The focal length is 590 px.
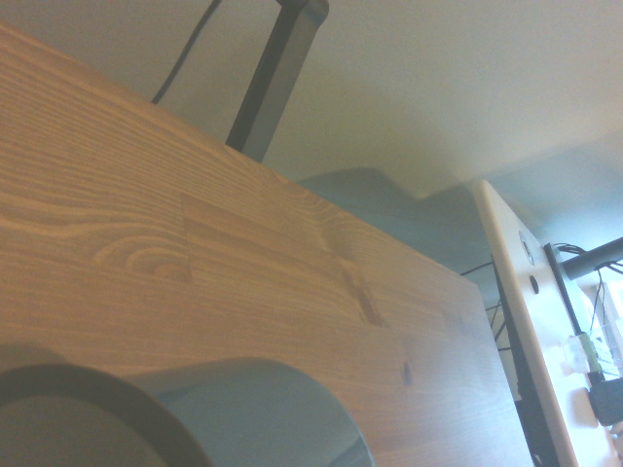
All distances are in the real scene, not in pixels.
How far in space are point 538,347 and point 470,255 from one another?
2.071 ft

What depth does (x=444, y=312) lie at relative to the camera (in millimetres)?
542

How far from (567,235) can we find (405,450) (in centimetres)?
118.7

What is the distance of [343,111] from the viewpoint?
79.2cm

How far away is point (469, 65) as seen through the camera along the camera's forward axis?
2.495 feet

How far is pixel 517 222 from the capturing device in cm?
106.0

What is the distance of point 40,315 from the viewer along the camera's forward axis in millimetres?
180

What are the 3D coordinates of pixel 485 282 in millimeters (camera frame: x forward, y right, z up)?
(1575, 471, -112)

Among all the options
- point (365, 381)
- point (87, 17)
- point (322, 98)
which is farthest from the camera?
point (322, 98)

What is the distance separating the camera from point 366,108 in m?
0.796

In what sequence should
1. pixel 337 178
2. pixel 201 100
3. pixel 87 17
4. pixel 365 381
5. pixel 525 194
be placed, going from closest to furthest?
pixel 365 381
pixel 87 17
pixel 201 100
pixel 337 178
pixel 525 194

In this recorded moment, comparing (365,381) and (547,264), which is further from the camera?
(547,264)

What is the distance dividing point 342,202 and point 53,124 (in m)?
0.828

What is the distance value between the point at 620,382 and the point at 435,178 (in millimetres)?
474

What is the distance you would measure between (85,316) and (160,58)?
44.8cm

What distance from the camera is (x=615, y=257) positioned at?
1308mm

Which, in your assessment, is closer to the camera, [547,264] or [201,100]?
[201,100]

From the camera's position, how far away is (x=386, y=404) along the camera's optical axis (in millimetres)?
366

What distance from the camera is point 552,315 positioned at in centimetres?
98.6

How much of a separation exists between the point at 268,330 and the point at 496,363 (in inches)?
16.81

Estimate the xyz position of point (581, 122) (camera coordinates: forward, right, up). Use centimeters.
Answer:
(95.1, 43.7, 19.0)

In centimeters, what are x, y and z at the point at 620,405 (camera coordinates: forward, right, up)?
(99.2, 52.1, -27.6)
